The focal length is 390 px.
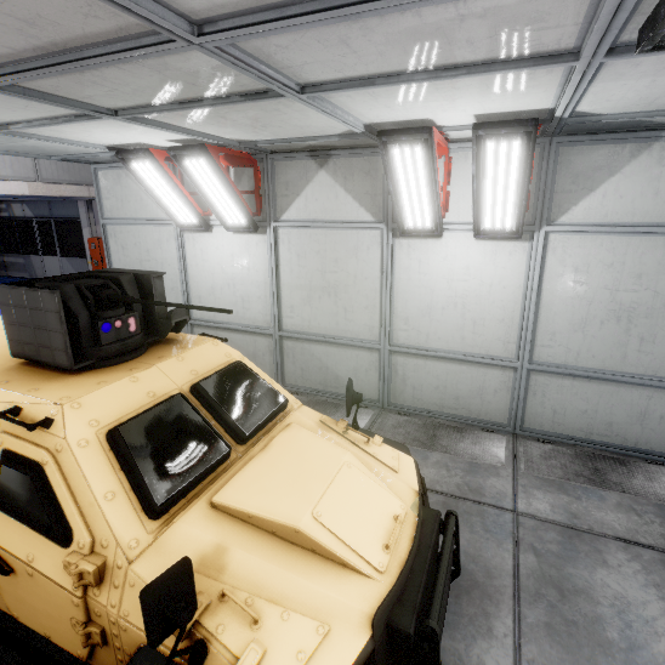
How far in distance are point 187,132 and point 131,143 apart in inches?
62.3

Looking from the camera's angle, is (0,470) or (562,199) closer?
(0,470)

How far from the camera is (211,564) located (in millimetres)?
2020

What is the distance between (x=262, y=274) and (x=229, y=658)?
5586mm

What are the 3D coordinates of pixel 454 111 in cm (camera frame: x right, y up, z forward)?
(116, 210, 353)

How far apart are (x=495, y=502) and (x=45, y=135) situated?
7.01 meters

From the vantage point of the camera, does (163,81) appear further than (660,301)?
No

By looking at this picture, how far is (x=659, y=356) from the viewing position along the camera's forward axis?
4641 millimetres

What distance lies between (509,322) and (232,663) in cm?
481

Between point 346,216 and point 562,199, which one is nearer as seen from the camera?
point 562,199

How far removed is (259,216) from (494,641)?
601 centimetres

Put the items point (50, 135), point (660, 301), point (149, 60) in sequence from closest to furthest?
1. point (149, 60)
2. point (660, 301)
3. point (50, 135)

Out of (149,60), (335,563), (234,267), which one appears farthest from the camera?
(234,267)

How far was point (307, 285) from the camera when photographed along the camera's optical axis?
643cm

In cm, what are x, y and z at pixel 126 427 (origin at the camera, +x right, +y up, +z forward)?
(-115, -53, 228)

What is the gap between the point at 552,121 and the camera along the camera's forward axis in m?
3.67

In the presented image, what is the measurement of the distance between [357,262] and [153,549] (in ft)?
15.3

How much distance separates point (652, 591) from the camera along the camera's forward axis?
10.8ft

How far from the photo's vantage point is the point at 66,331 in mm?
2520

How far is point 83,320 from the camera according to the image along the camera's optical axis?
264 cm

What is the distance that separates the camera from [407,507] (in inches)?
102

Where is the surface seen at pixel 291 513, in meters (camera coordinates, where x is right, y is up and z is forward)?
(-0.22, -0.99, 2.20)

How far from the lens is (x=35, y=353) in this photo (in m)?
2.71
